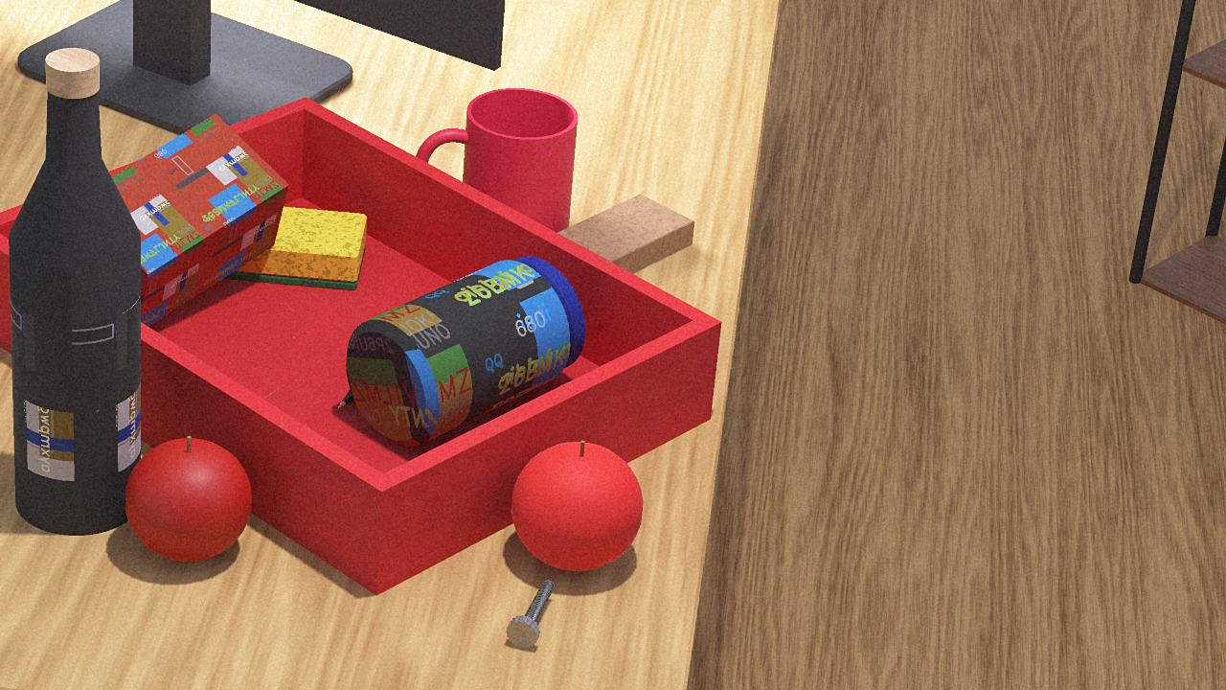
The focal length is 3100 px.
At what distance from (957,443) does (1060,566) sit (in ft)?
0.784

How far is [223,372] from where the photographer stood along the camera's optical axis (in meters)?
2.033

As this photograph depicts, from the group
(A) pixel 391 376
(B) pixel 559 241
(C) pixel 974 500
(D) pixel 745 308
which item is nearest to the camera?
(A) pixel 391 376

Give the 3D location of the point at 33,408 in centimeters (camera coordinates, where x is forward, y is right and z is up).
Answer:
(182.9, -34.3, -3.8)

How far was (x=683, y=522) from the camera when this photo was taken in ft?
6.340

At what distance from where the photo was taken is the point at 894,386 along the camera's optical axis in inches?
137.15

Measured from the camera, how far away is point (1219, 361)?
3.587 m

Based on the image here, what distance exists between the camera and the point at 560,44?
2.496 meters

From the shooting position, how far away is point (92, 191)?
69.70 inches

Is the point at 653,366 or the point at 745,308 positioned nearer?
the point at 653,366

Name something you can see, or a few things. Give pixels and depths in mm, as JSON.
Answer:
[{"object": "monitor", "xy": [243, 62], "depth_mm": 2401}, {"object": "sponge", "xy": [311, 251], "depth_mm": 2120}]

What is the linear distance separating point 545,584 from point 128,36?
0.773m

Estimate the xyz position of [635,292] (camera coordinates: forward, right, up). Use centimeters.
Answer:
(202.6, 1.5, 3.4)

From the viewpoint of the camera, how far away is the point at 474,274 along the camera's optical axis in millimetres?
2006

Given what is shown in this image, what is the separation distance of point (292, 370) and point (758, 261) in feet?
5.605

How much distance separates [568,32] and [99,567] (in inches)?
32.34

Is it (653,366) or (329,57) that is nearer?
(653,366)

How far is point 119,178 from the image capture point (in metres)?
2.037
